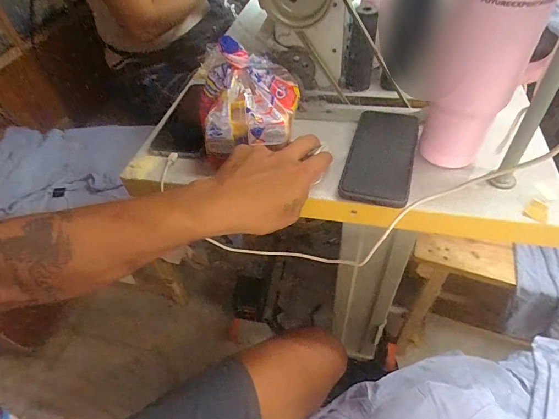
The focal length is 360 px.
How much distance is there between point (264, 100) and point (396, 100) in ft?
0.76

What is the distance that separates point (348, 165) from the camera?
0.44 meters

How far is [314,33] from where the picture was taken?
481 mm

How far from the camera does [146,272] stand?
1064 mm

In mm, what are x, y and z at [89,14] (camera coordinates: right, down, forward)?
(-426, -437, 799)

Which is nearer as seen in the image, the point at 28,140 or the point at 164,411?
the point at 164,411

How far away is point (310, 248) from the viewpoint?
117.8 centimetres

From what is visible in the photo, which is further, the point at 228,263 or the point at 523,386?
the point at 228,263

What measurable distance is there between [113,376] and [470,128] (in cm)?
109.0

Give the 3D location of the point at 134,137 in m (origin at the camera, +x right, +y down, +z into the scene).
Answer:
(-0.324, -0.161, 0.798)

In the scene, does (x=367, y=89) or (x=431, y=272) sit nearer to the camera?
(x=367, y=89)

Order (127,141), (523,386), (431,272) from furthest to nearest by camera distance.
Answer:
1. (127,141)
2. (431,272)
3. (523,386)

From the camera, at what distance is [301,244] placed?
46.13 inches

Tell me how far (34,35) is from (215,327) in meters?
0.87

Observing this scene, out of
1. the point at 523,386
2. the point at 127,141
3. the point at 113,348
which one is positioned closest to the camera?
the point at 523,386

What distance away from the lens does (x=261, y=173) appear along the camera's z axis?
1.145 feet

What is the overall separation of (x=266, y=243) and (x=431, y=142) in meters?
0.84

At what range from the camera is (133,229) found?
32.1 centimetres

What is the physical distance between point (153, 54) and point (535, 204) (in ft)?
2.52

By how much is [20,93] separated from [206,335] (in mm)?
804

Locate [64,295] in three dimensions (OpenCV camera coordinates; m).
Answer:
(-0.205, 0.082, 0.341)

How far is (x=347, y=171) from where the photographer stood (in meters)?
0.43

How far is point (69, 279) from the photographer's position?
328 millimetres
